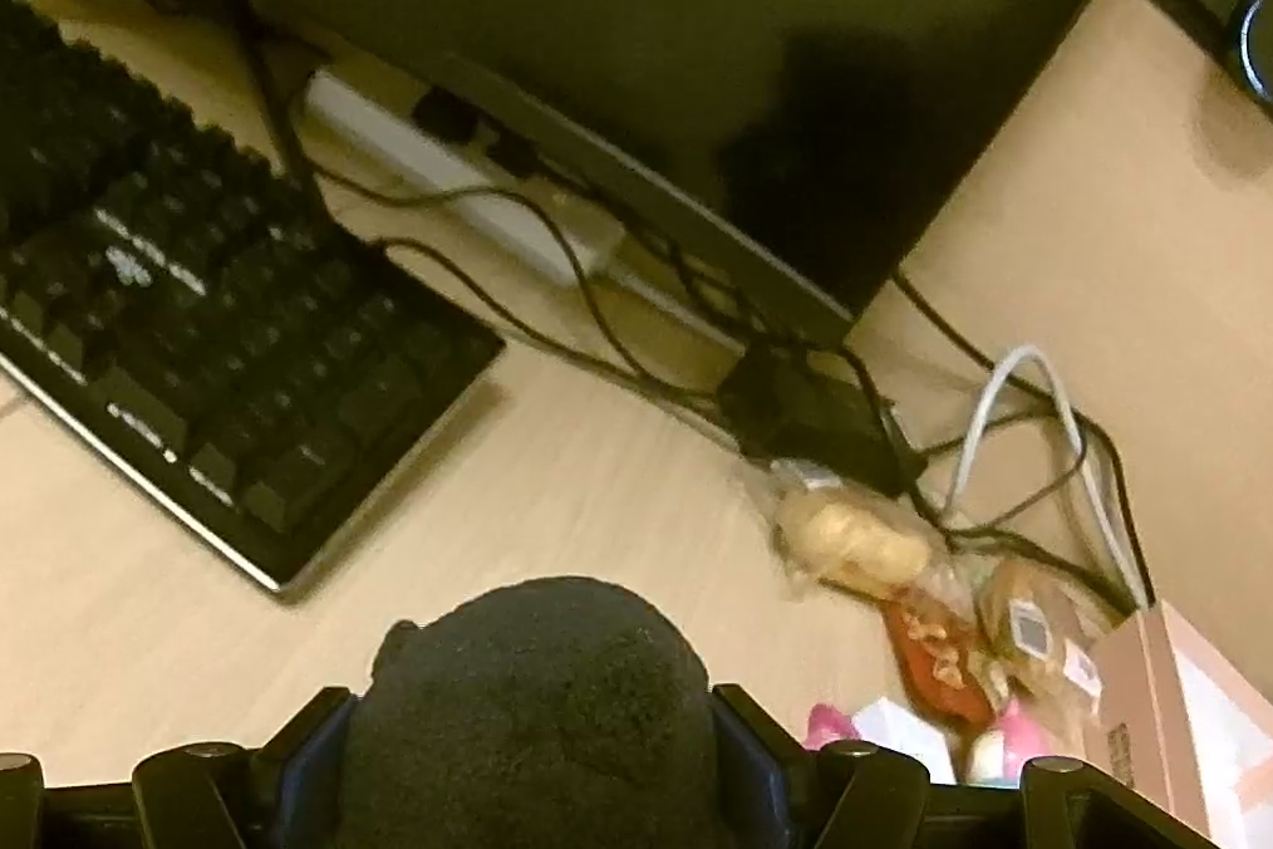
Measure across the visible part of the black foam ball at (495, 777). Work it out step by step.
Real span ≈ 4.8 cm
Edges: (339, 786), (716, 766)
Apparent span = √((716 - 339)² + (786 - 766)²) = 378 px
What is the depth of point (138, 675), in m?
0.213
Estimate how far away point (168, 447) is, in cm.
24.1
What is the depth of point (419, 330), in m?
0.285
